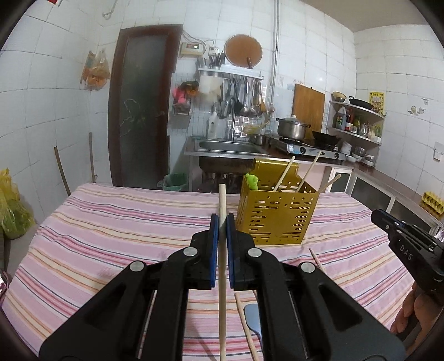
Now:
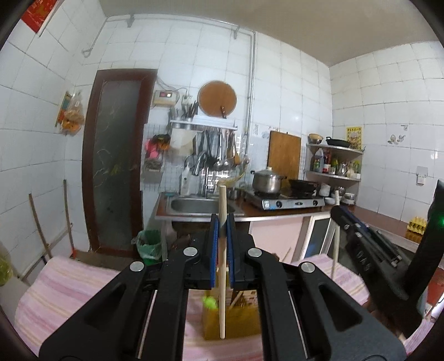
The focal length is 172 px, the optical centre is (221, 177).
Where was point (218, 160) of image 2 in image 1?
[244, 106]
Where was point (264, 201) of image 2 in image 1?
[288, 145]
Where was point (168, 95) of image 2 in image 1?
[195, 46]
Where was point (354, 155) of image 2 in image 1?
[376, 118]
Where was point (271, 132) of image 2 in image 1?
[296, 85]
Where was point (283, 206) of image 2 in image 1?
[306, 152]
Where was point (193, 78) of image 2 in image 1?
[219, 32]
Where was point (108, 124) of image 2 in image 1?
[134, 76]
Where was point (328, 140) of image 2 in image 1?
[351, 100]
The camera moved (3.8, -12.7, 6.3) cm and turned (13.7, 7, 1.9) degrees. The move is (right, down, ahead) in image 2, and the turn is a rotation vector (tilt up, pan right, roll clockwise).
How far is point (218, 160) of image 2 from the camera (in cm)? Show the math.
Same point in image 1: (244, 106)
Lens distortion: too large to triangulate
Depth by eye ≈ 143.7 cm
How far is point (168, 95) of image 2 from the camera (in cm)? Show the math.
Same point in image 1: (195, 46)
Lens distortion: too large to triangulate
Depth by eye ≈ 134.3 cm
